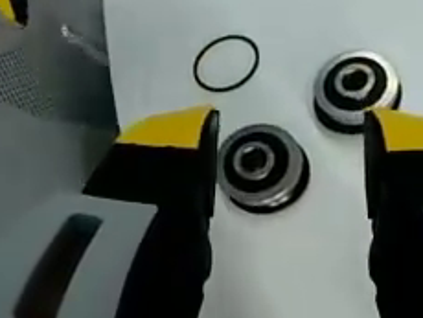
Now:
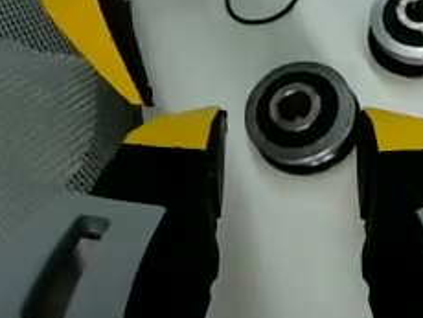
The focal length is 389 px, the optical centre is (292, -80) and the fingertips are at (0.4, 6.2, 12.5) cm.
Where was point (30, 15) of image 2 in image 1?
[22, 79]
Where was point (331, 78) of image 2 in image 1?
[283, 137]
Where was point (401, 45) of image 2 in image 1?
[340, 109]
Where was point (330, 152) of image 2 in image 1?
[285, 194]
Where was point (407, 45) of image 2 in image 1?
[344, 109]
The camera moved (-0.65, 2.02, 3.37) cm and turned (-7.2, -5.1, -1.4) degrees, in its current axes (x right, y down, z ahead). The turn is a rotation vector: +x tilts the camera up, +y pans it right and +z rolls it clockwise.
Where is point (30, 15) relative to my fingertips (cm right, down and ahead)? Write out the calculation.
Same point in image 1: (22, 79)
Lens distortion: too large to triangulate
Depth ≈ 19.5 cm
Right of the camera ≈ -16.1 cm
Down from the camera ≈ 5.9 cm
Offset = (right, down, depth) − fingertips = (-16.1, 5.9, 19.5) − (0.4, 6.2, 12.5) = (-16.5, -0.3, 7.0) cm
Between the fingers? no
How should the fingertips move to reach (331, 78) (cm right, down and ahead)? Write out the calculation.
Same point in image 1: (283, 137)
Lens distortion: too large to triangulate
Depth ≈ 13.6 cm
Right of the camera ≈ 1.5 cm
Down from the camera ≈ 5.9 cm
Offset = (right, down, depth) − fingertips = (1.5, 5.9, 13.6) − (0.4, 6.2, 12.5) = (1.1, -0.3, 1.1) cm
Between the fingers? maybe
